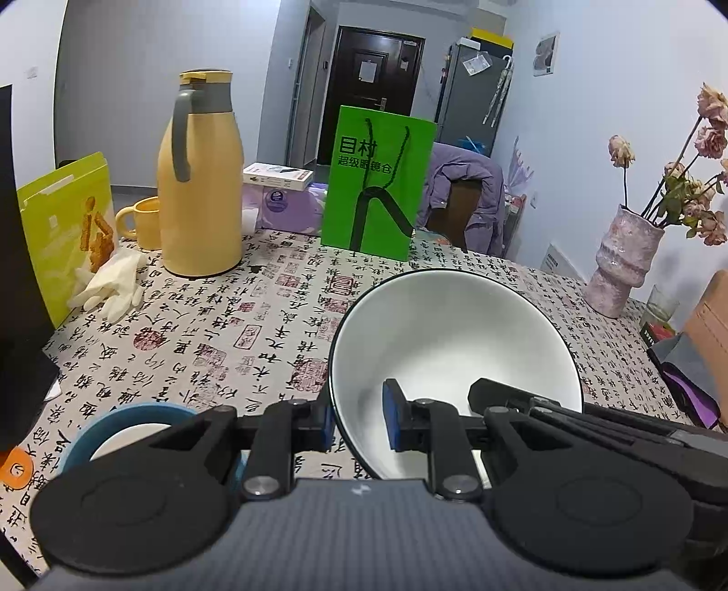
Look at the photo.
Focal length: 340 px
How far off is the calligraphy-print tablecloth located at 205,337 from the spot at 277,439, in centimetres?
36

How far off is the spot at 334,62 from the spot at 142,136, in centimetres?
293

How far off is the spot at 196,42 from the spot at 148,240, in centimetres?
282

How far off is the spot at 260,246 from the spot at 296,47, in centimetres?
320

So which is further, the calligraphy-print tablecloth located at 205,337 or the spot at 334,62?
spot at 334,62

